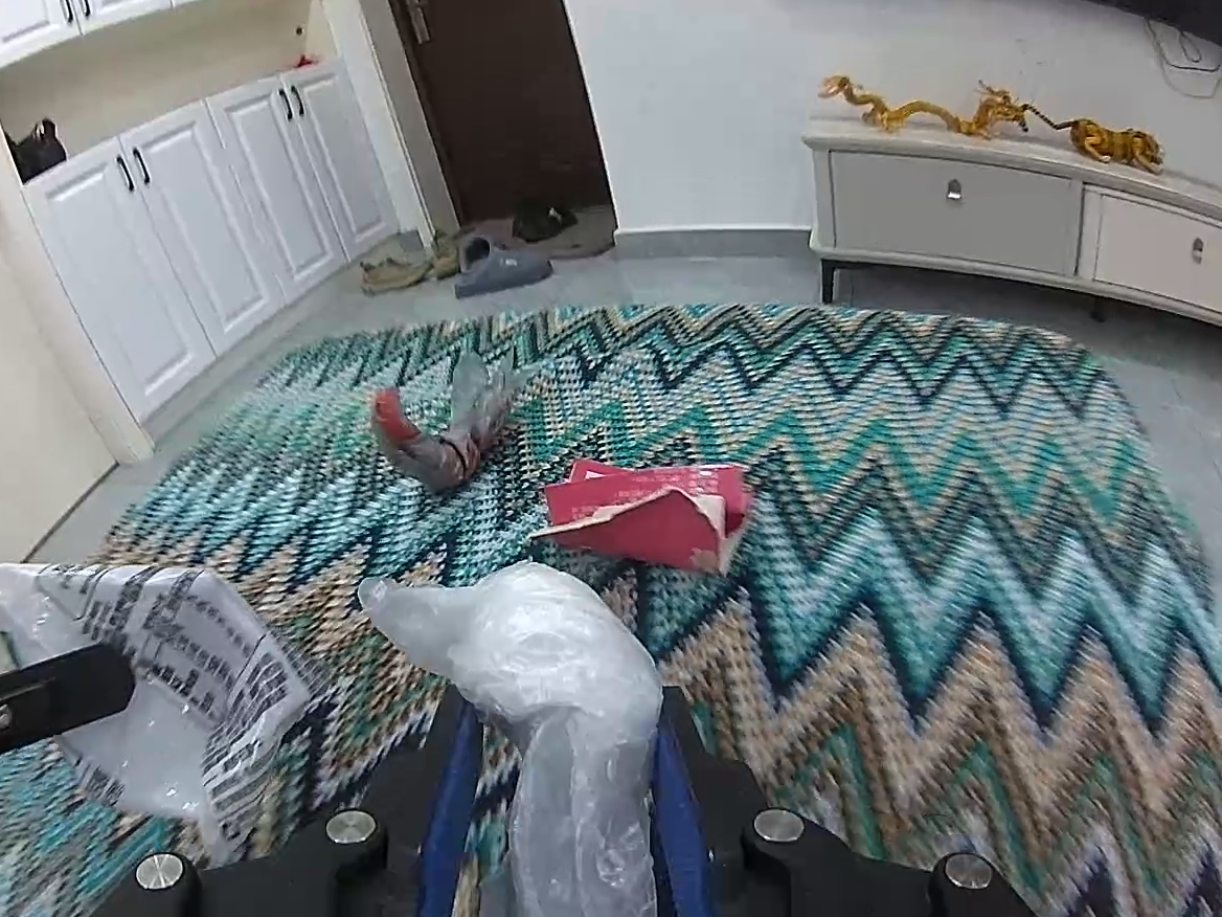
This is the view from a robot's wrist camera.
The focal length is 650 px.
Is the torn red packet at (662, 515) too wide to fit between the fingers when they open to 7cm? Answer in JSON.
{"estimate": false}

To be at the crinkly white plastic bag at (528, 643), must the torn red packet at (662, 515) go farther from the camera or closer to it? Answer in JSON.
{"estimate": "closer"}

